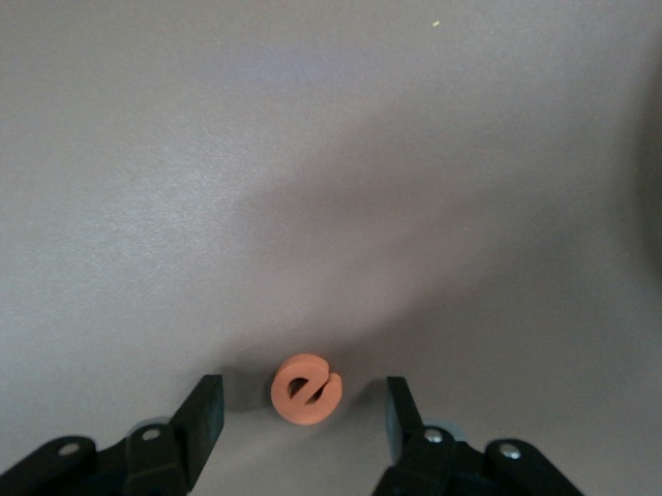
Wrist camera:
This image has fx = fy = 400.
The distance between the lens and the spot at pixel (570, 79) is 0.144 meters.
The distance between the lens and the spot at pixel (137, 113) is 0.148 meters.
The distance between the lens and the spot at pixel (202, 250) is 0.154 meters.
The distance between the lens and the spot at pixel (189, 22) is 0.143 meters.
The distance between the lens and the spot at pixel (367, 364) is 0.159 meters.
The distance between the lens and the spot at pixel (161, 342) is 0.159 meters.
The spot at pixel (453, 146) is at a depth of 0.148 meters.
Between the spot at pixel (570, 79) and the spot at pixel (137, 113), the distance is 0.160 meters.
